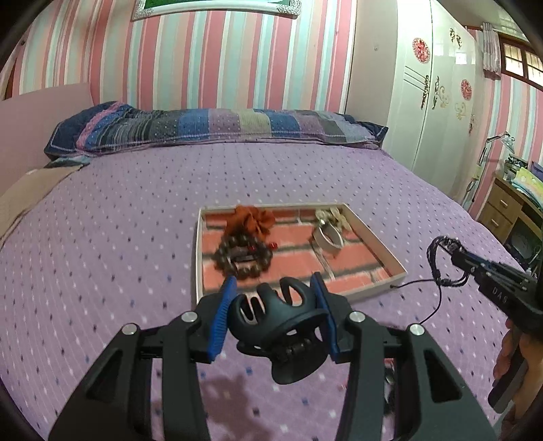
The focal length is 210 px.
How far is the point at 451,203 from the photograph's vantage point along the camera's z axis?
66.2 centimetres

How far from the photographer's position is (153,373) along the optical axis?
16.1 centimetres

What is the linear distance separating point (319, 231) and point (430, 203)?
1.951 feet

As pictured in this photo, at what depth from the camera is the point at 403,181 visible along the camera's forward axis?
788 millimetres

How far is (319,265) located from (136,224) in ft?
1.25

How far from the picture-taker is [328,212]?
0.46 metres

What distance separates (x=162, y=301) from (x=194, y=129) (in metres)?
0.92

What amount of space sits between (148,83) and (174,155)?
1.06 metres

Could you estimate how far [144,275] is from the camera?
0.28 meters

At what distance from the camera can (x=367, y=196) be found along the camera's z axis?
602 mm

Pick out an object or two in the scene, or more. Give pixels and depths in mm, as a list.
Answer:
- tray (368, 286): 269 mm
- bed (136, 220): 394 mm

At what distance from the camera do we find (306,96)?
1505 mm

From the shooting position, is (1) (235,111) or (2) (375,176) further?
(1) (235,111)

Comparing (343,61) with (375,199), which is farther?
(343,61)

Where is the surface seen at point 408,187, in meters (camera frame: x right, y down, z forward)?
(0.559, -0.145, 0.721)

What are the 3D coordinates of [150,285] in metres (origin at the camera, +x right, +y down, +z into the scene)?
(-0.183, 0.095, 0.268)

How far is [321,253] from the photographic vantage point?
371 millimetres
